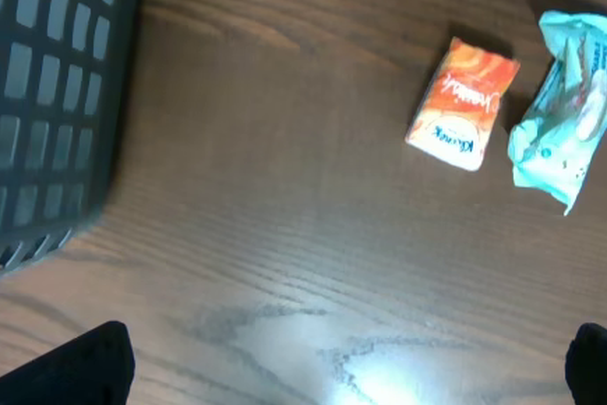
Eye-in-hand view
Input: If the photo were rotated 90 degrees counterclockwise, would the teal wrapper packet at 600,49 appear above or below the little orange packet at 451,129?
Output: Above
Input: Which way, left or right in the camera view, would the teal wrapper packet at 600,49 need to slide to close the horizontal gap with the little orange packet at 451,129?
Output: Left
